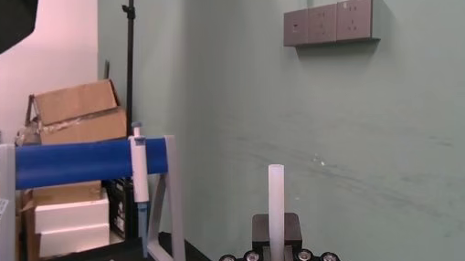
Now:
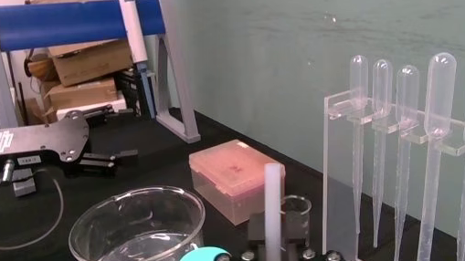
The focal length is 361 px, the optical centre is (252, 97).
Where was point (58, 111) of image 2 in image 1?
[37, 208]
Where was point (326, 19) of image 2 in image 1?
[315, 161]
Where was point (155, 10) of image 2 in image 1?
[161, 150]
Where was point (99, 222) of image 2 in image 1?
out of view
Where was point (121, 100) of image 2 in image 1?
[104, 200]
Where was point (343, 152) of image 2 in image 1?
out of view
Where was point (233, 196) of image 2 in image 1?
out of view
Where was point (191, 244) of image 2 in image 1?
out of view
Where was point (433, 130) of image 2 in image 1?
out of view
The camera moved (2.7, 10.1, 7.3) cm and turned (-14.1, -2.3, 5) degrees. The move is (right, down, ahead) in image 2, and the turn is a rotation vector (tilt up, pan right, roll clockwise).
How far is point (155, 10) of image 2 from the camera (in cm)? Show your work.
Same point in image 1: (161, 150)
Lens distortion: small
Without the rotation = (161, 150) rotated by (14.1, 2.3, -5) degrees = (178, 68)
Disparity in y = 68 - 10 = 58 px
Pixels from centre = 68 - 97 = -29 px
Depth = (focal length * move down - pixels from centre * move ahead) / disparity = (361 * 10.1 - (-29) * 7.3) / 58 = (3646.1 - (-211.7)) / 58 = 3857.8 / 58 = 66.5 cm
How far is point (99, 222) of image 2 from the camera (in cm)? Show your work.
Same point in image 1: out of view, so can't triangulate
Depth by eye ≈ 28.2 cm
